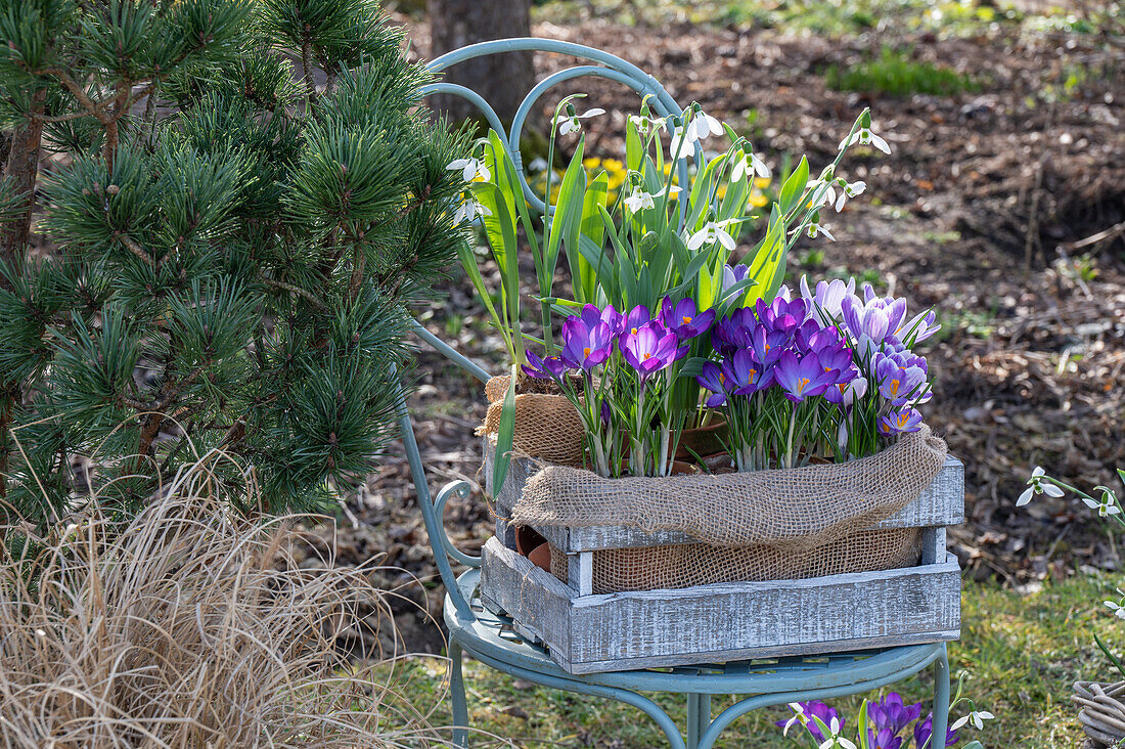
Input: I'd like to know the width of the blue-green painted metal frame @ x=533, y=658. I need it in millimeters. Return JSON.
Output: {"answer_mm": 405}
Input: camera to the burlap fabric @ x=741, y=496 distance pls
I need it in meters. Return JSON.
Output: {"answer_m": 1.222}
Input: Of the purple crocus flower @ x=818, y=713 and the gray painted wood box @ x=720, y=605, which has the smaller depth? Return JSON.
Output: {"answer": "gray painted wood box"}
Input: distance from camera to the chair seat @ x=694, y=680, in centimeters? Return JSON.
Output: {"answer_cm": 123.0}
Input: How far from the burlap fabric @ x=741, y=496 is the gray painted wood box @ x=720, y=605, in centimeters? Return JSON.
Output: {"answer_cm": 8.8}
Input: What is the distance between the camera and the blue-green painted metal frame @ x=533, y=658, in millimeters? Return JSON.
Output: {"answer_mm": 1285}
